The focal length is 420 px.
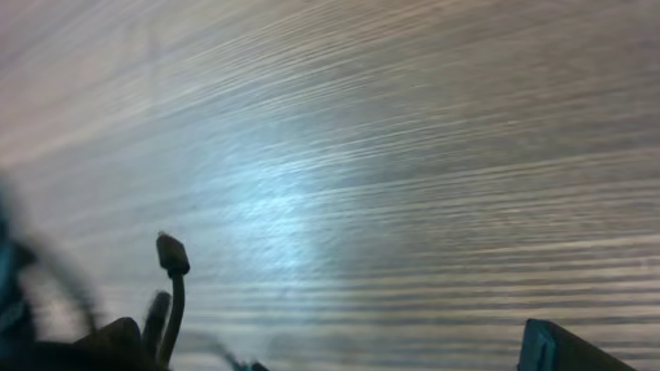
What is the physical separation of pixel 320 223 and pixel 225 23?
0.169 meters

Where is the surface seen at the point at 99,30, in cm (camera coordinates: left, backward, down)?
(21.2, -38.8, -14.3)

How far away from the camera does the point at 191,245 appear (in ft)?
0.884

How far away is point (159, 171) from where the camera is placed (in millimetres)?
301

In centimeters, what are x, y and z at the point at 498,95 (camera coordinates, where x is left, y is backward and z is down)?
(-7.8, -19.3, -4.2)

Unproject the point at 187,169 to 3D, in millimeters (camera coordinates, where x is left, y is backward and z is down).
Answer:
(96, -287, -11)

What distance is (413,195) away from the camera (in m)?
0.203

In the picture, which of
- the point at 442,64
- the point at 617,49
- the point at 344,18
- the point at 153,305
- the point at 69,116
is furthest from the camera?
the point at 69,116

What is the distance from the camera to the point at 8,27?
49.5 cm

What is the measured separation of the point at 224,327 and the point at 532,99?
201 millimetres

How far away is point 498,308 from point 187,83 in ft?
0.825

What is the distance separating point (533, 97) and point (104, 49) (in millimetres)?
357

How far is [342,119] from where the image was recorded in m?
0.232

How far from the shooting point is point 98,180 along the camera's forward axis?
336 mm

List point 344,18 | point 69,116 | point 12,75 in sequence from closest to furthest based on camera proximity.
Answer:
point 344,18 → point 69,116 → point 12,75

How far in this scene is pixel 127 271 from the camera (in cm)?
29.5

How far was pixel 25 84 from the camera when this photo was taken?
1.445 feet

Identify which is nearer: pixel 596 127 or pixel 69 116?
pixel 596 127

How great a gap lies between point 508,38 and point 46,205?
38.2 centimetres

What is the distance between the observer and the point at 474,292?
0.179 metres

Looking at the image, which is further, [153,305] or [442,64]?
[153,305]

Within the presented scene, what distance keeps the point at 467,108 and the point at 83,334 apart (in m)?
0.302

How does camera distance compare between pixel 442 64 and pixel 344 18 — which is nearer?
pixel 442 64
